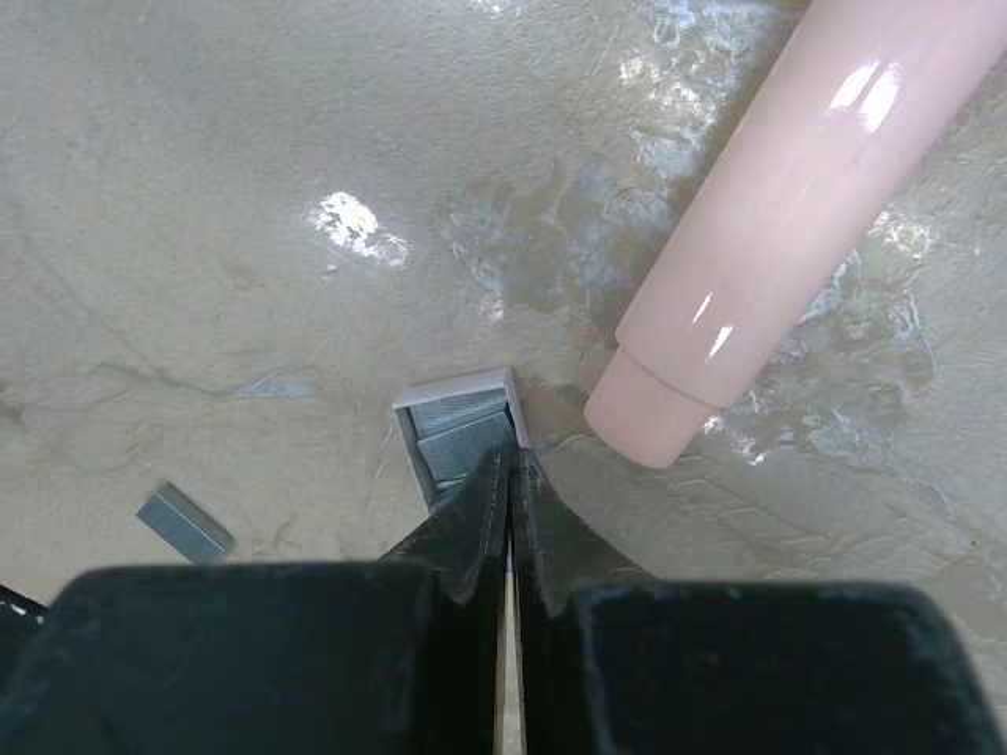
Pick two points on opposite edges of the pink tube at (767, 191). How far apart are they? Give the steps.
True size ≈ 3.1 cm
Edge pixels: (719, 155), (847, 253)
Size in pixels = √((847 − 719)² + (253 − 155)²) = 161 px
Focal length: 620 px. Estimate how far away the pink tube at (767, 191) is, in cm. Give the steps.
Distance = focal length × true size / size in pixels = 620 × 3.1 / 161 = 11.9 cm
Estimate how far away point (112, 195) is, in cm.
15.8
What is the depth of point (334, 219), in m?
0.154
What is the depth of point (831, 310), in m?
0.147
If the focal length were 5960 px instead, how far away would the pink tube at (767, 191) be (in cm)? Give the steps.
Distance = focal length × true size / size in pixels = 5960 × 3.1 / 161 = 114.8 cm
